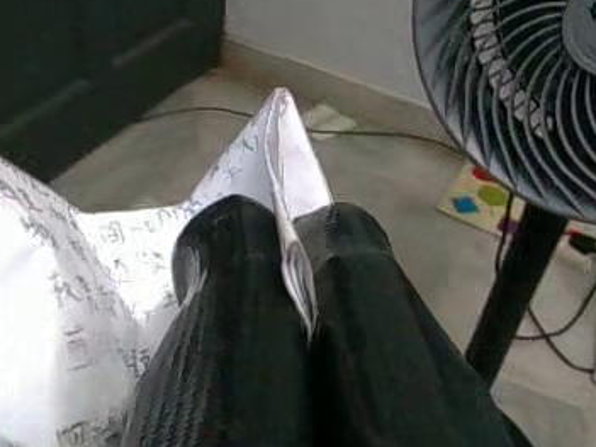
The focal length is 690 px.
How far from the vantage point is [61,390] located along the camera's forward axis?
0.081m

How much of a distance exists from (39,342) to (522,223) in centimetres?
60.3

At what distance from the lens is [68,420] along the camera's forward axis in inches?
3.15

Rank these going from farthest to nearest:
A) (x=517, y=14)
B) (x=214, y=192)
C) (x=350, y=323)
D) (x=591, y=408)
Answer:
(x=591, y=408)
(x=517, y=14)
(x=214, y=192)
(x=350, y=323)

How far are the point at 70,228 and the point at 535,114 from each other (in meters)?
0.402

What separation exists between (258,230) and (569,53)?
38.9cm

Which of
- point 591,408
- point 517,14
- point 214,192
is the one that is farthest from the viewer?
point 591,408

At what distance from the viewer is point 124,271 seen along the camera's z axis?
4.70 inches

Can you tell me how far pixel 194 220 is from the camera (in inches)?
3.57

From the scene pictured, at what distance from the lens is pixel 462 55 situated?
0.468 m

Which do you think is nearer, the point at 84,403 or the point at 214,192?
the point at 84,403

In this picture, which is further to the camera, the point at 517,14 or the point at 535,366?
the point at 535,366

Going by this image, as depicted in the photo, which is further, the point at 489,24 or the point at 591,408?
the point at 591,408

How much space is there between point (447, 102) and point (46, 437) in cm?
43.0

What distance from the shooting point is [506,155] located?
18.52 inches

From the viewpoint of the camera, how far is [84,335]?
0.086m

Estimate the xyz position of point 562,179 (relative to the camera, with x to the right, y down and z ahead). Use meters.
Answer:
(0.166, -0.028, 0.460)

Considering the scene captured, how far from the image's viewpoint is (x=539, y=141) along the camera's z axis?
1.509 ft

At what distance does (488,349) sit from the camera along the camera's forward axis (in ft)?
2.410

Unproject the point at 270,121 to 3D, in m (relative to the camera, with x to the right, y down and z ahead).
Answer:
(-0.005, -0.017, 0.116)

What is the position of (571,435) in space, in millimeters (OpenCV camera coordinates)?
(359, 282, 974)

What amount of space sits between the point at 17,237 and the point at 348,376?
4.8 cm

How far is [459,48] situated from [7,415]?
1.424 ft
